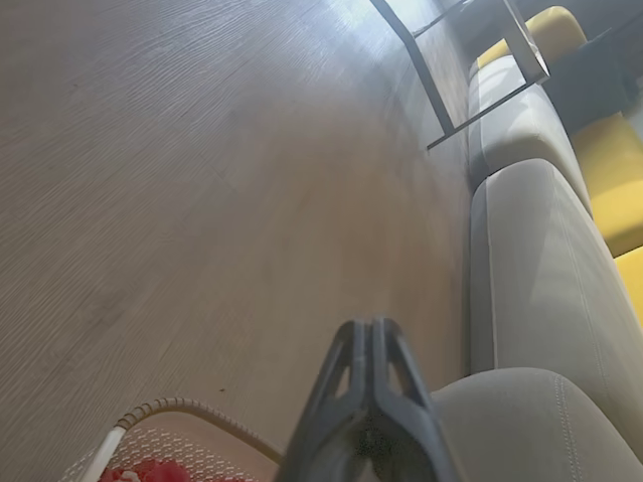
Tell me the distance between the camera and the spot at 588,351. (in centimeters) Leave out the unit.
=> 95.5
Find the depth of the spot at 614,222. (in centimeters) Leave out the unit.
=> 198.1
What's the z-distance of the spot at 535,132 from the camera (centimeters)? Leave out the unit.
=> 187.6
